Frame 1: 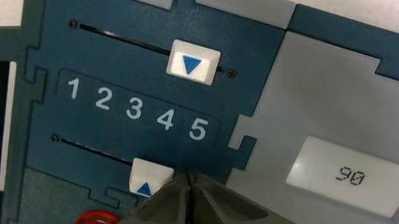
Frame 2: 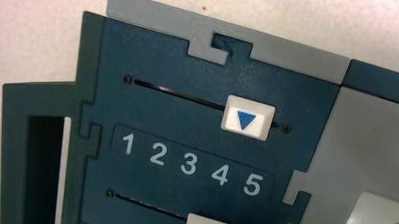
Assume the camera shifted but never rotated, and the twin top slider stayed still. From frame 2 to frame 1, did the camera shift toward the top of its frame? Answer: No.
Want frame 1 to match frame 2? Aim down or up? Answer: Up.
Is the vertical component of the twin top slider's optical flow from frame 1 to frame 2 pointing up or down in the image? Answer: Down.
